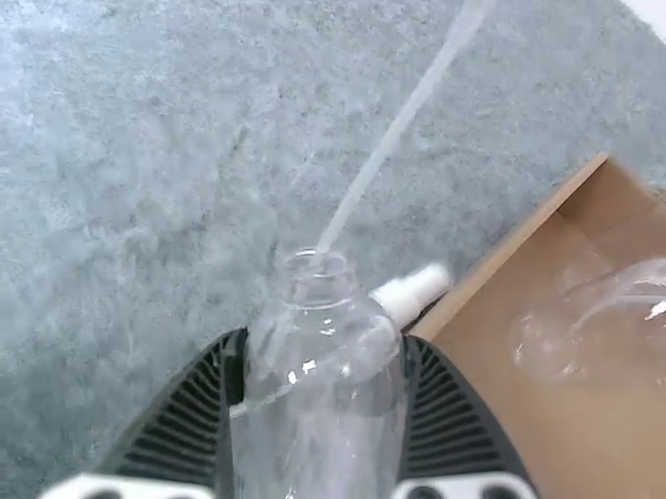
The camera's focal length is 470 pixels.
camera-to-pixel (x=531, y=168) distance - 30.0 centimetres
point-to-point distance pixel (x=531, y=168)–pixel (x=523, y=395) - 14.2 centimetres
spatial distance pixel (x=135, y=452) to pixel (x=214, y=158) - 20.3 centimetres
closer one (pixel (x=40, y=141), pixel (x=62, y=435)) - pixel (x=62, y=435)
